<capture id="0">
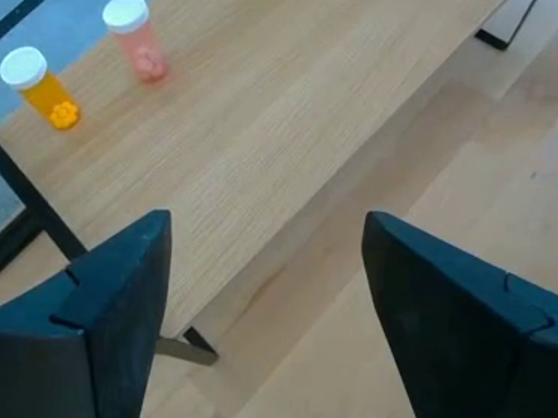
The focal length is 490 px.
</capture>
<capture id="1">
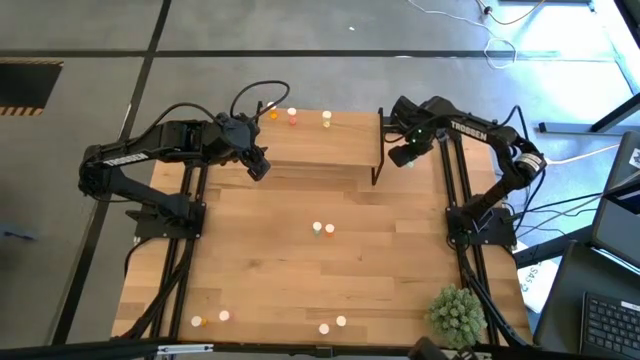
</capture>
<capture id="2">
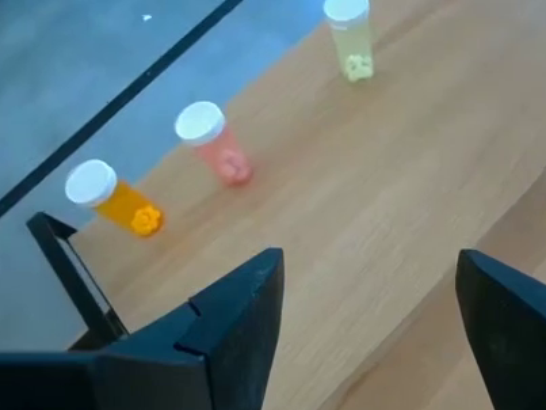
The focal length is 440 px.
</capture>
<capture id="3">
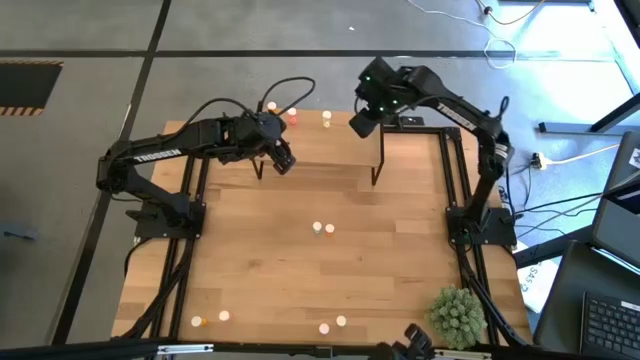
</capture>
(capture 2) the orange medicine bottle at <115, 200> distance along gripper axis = 5.5 inches
